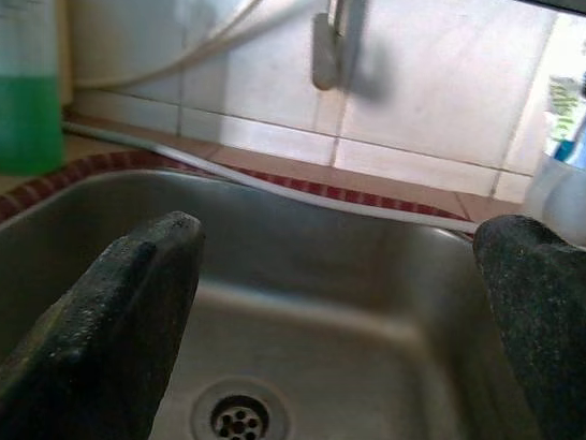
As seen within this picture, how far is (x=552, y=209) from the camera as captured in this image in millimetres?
398

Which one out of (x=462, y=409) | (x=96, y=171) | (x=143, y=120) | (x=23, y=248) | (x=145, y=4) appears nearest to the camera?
(x=23, y=248)

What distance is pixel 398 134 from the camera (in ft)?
1.623

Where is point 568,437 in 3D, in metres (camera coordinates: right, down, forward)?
(0.044, 0.035, 0.068)

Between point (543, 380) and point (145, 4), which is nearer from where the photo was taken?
point (543, 380)

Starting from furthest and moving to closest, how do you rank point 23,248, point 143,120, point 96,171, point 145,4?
point 143,120 → point 145,4 → point 96,171 → point 23,248

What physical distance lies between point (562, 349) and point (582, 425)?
0.036ft

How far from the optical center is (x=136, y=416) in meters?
0.070

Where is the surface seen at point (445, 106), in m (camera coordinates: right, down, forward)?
(0.173, -0.128, 0.476)

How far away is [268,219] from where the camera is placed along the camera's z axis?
45.3 cm

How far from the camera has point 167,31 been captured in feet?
1.562

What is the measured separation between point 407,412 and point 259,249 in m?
0.216

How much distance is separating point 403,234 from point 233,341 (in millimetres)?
208

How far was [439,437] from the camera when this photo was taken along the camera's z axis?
0.372m

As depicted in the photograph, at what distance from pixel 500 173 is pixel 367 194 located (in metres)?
0.173

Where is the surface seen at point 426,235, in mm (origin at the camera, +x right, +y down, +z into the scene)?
(135, 15, 430)

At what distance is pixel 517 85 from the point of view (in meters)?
0.458

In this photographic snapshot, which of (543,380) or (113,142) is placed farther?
(113,142)

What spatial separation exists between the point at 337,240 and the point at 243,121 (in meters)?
0.184

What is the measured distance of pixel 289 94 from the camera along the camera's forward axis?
490mm

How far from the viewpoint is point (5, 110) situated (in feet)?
1.102

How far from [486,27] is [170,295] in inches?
18.80

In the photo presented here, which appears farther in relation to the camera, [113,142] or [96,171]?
[113,142]
